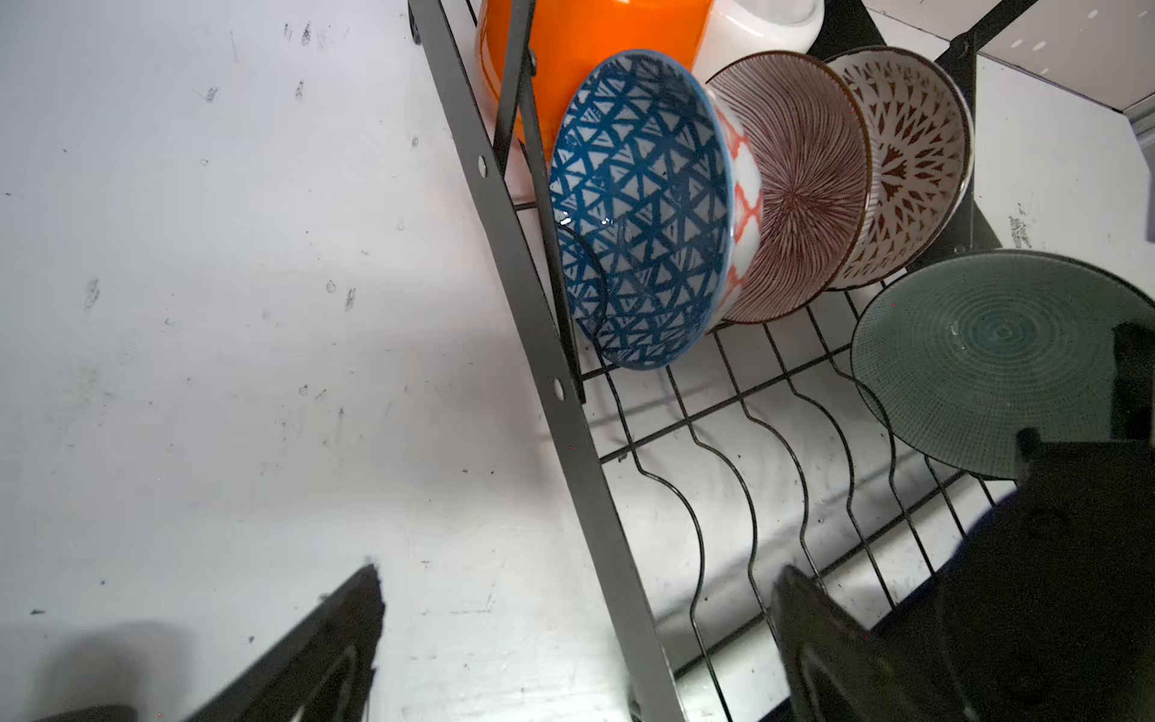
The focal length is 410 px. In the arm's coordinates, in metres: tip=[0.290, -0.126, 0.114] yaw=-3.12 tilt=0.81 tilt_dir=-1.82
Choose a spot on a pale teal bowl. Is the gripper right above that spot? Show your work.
Pale teal bowl: at (975, 363)
Where the gripper would land: (508, 538)
Offset right in the image ≈ 0.228 m
Offset up in the image ≈ 0.078 m
Image right, in the arm's axes = (cos(yaw), sin(yaw)) = (cos(-3.12), sin(-3.12)) = (-1.000, -0.022)
Image up, in the arm's axes = (-sin(yaw), cos(yaw)) = (0.022, -1.000)
Move = offset right * image right + offset up * image up = 0.228 * (-1.000, -0.022) + 0.078 * (0.022, -1.000) = (-0.226, -0.083) m
Target = tip + move = (0.290, -0.126) + (-0.226, -0.083) = (0.064, -0.209) m
Length of the move = sqrt((-0.226)^2 + (-0.083)^2) = 0.241 m
Lined up (within 0.02 m)? 0.241 >= 0.02, so no
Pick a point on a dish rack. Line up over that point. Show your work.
Dish rack: at (563, 387)
Where the gripper would land: (508, 538)
Offset right in the image ≈ 0.009 m
Offset up in the image ≈ 0.054 m
Image right, in the arm's axes = (cos(yaw), sin(yaw)) = (cos(-3.12), sin(-3.12)) = (-1.000, -0.022)
Image up, in the arm's axes = (-sin(yaw), cos(yaw)) = (0.022, -1.000)
Move = offset right * image right + offset up * image up = 0.009 * (-1.000, -0.022) + 0.054 * (0.022, -1.000) = (-0.008, -0.054) m
Target = tip + move = (0.290, -0.126) + (-0.008, -0.054) = (0.282, -0.180) m
Length of the move = sqrt((-0.008)^2 + (-0.054)^2) = 0.055 m
Lined up before moving (within 0.02 m)? 0.055 >= 0.02, so no
